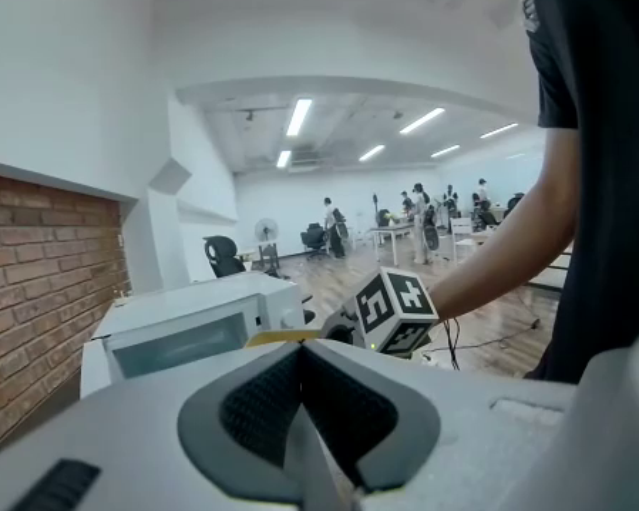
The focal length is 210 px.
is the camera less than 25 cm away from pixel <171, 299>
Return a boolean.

False

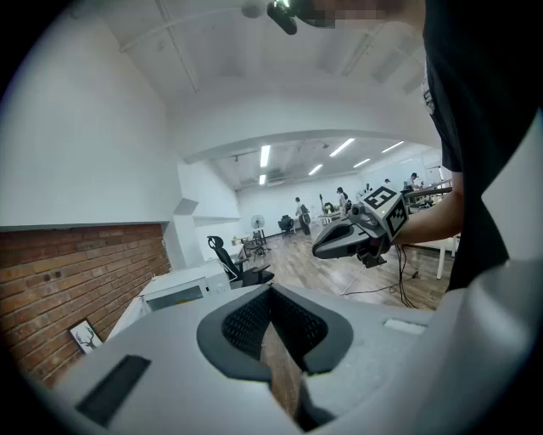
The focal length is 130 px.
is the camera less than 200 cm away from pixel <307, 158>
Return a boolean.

False

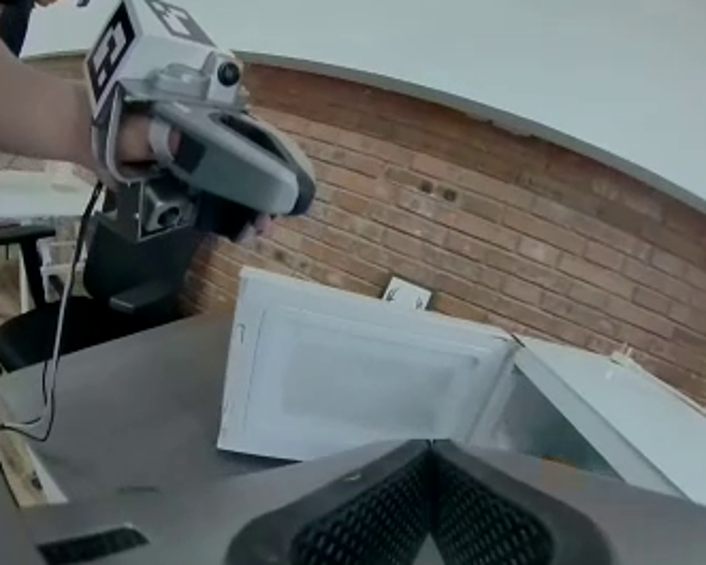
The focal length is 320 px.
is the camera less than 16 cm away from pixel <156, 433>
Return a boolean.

False

